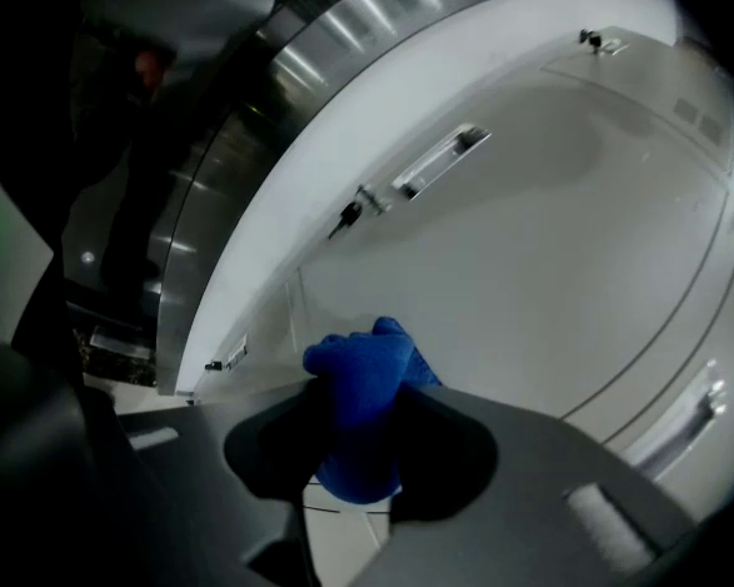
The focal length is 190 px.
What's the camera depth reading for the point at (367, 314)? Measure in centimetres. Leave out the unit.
16.3
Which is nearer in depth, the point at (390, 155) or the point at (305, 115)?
point at (305, 115)
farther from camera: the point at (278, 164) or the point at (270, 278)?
point at (270, 278)
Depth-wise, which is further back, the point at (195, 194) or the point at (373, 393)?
point at (195, 194)
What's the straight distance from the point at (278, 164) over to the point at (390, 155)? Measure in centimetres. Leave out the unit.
15.4
